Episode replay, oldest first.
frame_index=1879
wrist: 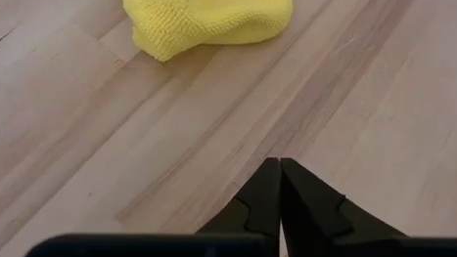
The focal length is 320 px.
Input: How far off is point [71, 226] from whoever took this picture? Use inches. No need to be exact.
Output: Approx. 6in.
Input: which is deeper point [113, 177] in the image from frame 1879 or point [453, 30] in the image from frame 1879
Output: Point [453, 30] in the image from frame 1879.
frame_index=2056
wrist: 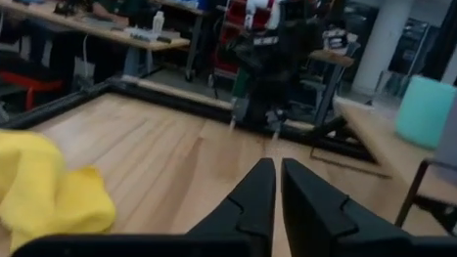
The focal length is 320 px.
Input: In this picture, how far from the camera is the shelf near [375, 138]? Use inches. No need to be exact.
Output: Approx. 17in.
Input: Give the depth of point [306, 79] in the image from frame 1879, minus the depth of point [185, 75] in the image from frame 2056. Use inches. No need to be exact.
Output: -185in.
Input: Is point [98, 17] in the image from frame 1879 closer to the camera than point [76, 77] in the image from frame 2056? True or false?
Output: True.
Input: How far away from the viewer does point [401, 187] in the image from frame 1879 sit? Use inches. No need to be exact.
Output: Approx. 7in.
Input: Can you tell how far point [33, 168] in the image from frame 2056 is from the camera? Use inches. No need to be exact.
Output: Approx. 13in.
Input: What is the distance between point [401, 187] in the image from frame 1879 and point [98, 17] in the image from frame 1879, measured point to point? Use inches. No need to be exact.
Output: Approx. 8in.
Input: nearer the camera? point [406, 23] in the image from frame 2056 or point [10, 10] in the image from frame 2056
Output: Point [10, 10] in the image from frame 2056.
